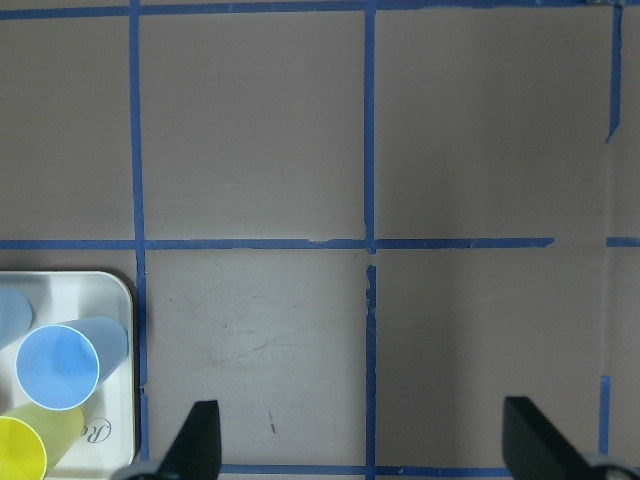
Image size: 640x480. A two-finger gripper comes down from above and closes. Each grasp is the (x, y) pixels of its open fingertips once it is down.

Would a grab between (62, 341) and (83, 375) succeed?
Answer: No

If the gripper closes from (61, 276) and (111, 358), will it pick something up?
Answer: No

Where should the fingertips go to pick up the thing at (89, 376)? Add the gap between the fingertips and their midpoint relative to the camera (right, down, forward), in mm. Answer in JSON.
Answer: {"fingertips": [[49, 317], [96, 400]], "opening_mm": 90, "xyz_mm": [-235, 110, 437]}

